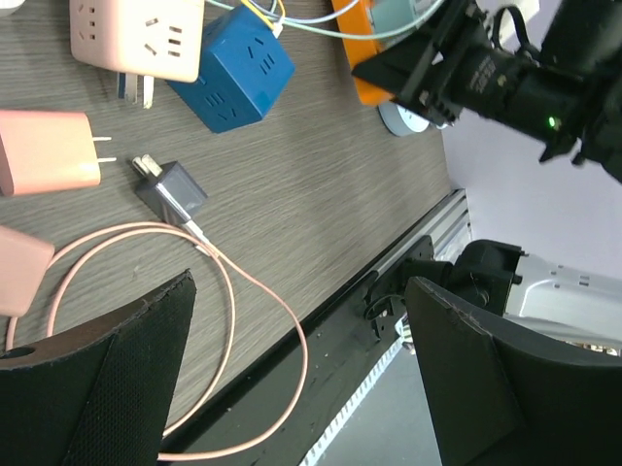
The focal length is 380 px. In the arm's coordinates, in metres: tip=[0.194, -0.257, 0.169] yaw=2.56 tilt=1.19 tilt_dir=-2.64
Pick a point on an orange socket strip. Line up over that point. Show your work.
Orange socket strip: at (353, 21)
Going straight down, the gripper lands at: (124, 276)
Gap right in the picture ≈ 0.199 m
Gap up in the picture ≈ 0.258 m
Picture right, in the arm's axes = (cos(yaw), sin(yaw)) = (cos(2.56), sin(2.56)) = (-0.836, 0.549)
Picture up, in the arm's axes = (-sin(yaw), cos(yaw)) = (-0.549, -0.836)
Move = gap right × picture right + gap up × picture up = 0.199 × (-0.836, 0.549) + 0.258 × (-0.549, -0.836) = (-0.308, -0.106) m
Target = tip + move = (0.194, -0.257) + (-0.308, -0.106) = (-0.114, -0.363) m
Distance to move = √((-0.308)² + (-0.106)²) = 0.326 m
Lined up to begin with (within 0.02 m)? 0.326 ≥ 0.02, so no
